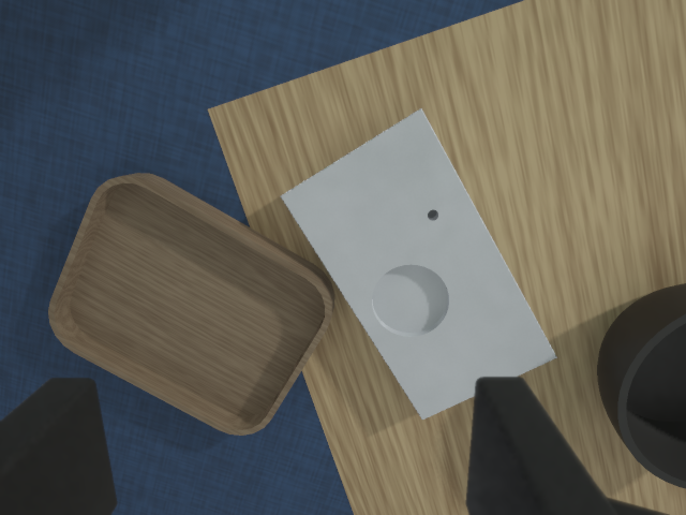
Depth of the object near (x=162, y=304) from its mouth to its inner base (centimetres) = 1.4
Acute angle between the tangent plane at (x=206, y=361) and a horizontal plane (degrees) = 0
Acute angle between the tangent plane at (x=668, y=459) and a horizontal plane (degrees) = 84
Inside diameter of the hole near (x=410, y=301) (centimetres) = 4.1
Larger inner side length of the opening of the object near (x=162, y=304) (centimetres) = 13.6
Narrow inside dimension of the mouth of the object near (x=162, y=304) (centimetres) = 10.8
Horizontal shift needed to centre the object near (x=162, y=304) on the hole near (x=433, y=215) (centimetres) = 14.6
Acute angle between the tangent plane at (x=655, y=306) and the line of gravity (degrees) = 9
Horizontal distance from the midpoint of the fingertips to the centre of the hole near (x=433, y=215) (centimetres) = 4.1
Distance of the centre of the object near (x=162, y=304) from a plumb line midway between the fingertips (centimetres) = 10.7
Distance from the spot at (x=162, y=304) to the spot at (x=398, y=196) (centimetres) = 15.2
